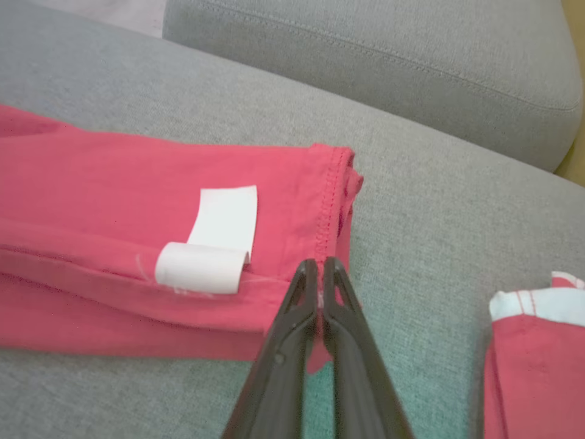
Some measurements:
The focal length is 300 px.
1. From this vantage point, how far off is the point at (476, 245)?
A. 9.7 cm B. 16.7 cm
B.
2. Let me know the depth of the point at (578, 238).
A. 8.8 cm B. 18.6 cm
B.
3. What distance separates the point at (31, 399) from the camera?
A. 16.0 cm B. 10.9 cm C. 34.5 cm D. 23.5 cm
B.
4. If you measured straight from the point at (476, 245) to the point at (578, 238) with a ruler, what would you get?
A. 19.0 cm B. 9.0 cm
B.
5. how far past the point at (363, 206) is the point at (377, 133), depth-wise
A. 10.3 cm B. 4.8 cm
B.
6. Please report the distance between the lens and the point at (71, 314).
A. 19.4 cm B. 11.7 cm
B.
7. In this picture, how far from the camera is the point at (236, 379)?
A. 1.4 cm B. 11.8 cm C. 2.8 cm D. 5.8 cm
B.
